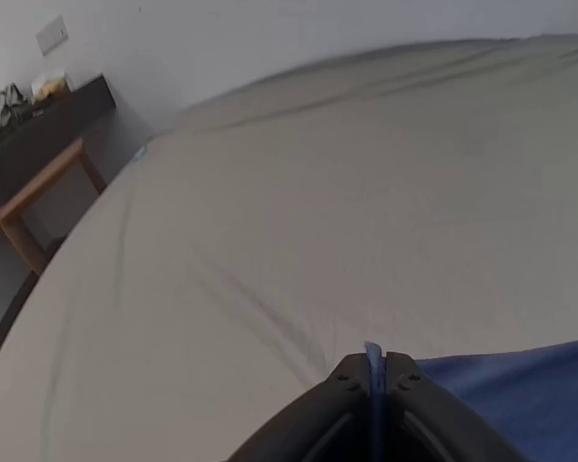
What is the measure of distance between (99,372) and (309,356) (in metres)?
0.27

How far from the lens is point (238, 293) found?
0.39 m

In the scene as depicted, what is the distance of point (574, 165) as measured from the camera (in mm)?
339

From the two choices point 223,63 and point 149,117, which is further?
point 149,117

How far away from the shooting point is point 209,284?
417 millimetres

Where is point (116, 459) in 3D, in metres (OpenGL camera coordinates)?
(-0.184, -0.221, -0.276)

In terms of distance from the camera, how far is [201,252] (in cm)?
47.3

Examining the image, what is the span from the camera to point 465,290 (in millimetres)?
284

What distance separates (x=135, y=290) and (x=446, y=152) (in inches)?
19.06

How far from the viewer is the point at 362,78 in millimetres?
791

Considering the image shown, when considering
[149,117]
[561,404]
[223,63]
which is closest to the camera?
[561,404]

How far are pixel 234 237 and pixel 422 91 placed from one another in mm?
495

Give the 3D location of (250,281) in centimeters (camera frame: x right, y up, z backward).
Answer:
(-4.5, -5.7, -39.7)

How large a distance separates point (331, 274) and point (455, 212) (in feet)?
0.52

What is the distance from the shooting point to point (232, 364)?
320 millimetres

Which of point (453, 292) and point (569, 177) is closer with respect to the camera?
point (453, 292)

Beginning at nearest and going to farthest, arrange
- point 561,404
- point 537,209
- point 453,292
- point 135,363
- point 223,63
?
1. point 561,404
2. point 453,292
3. point 537,209
4. point 135,363
5. point 223,63

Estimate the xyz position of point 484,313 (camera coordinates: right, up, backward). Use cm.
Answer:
(16.4, -7.4, -25.9)

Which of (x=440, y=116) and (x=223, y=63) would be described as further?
(x=223, y=63)

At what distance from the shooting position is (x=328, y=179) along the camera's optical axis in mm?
501

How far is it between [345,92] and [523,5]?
0.68 m

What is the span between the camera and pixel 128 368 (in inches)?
14.15

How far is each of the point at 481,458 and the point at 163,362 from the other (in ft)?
1.18
